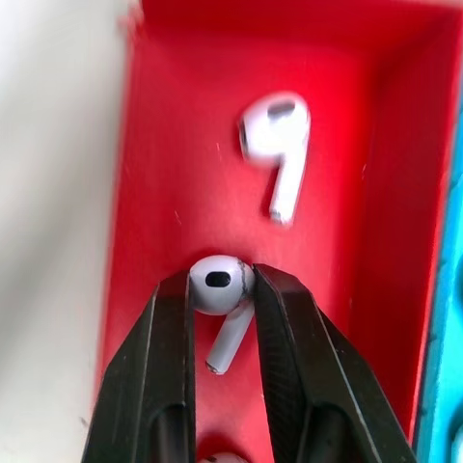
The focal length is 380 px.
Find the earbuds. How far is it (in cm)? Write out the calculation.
Position in the image: (219, 285)
Edges: (217, 255), (236, 351)
Apparent span = sqrt((236 - 217)^2 + (351 - 255)^2) = 98 px
Physical span: about 2.6 cm
Depth = focal length * physical span / apparent span = 380 * 2.6 / 98 = 10.1 cm
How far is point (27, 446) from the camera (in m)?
0.112
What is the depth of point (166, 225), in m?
0.109
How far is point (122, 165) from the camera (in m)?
0.108
